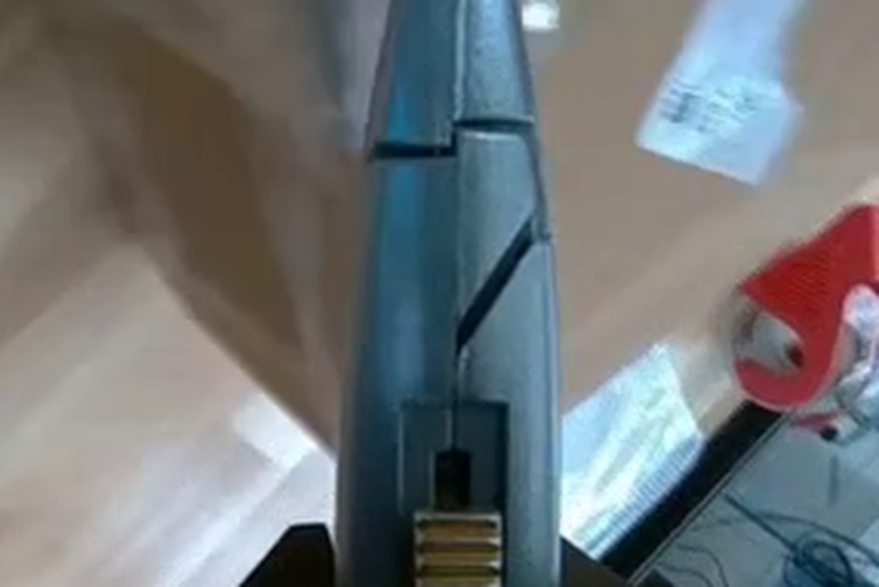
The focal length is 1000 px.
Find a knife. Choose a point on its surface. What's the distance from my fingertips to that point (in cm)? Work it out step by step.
Where the fingertips would meet: at (430, 574), depth: about 10.9 cm
Knife: at (453, 253), depth: about 7.8 cm
Ahead = object depth - fingertip depth = 7.8 - 10.9 = -3.1 cm
Right of the fingertips: about -0.1 cm
Down from the fingertips: about -3.0 cm
Total distance = sqrt(ahead^2 + right^2 + down^2) = sqrt((-3.1)^2 + (-0.1)^2 + (-3.0)^2) = 4.3 cm
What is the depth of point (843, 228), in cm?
39.8
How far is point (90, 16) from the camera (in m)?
0.174
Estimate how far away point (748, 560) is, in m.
3.137
